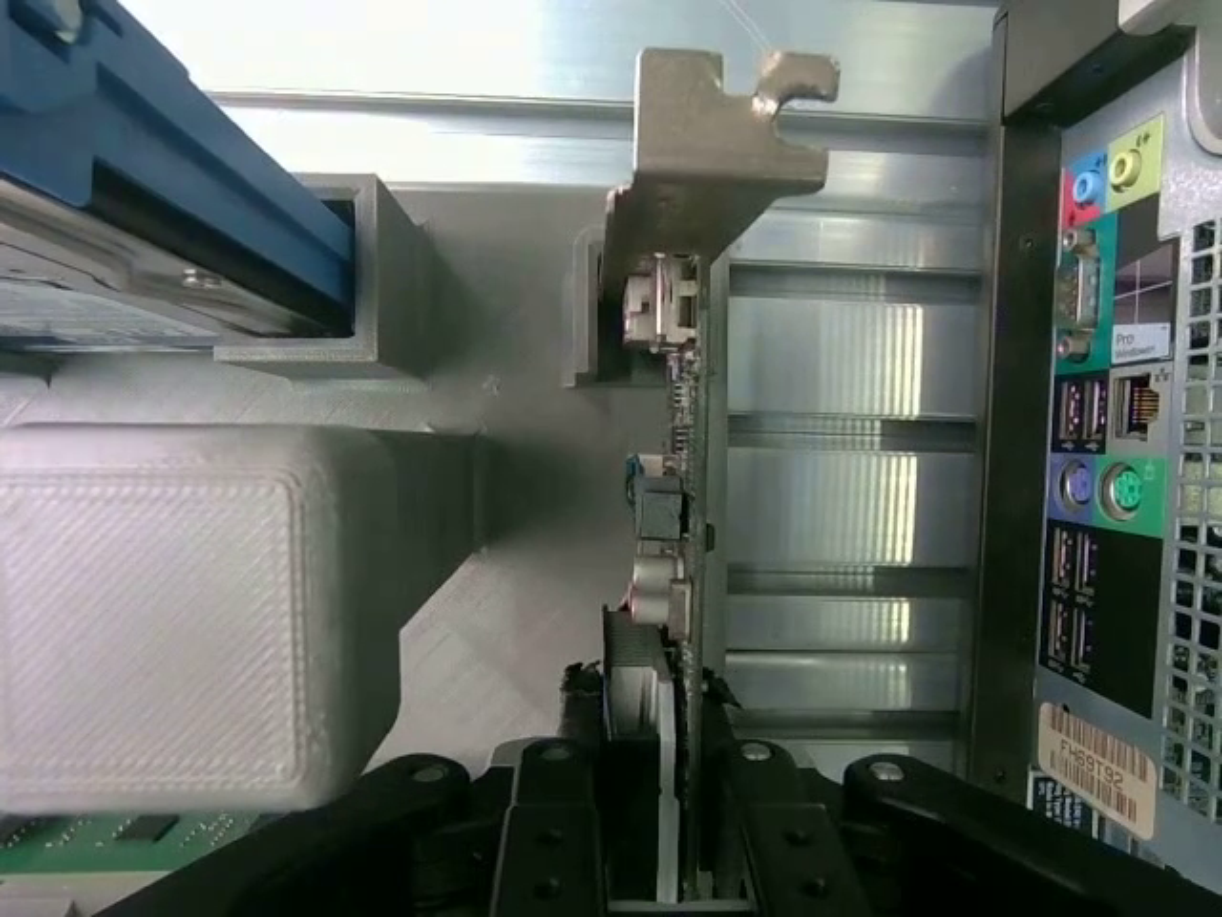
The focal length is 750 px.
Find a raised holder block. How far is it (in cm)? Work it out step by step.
Position in the image: (174, 612)
Edges: (240, 428), (240, 809)
Span in the image = 809 - 428 = 381 px
Actual span ≈ 2.7 cm
Distance from the camera = focal length × actual span / span in the image = 750 × 2.7 / 381 = 5.3 cm
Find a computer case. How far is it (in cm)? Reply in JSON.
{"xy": [1098, 383], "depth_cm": 16.8}
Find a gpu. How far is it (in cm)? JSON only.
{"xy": [686, 480], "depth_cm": 13.2}
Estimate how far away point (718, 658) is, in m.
0.201
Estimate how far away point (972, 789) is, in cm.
9.7
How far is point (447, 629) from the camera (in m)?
0.193
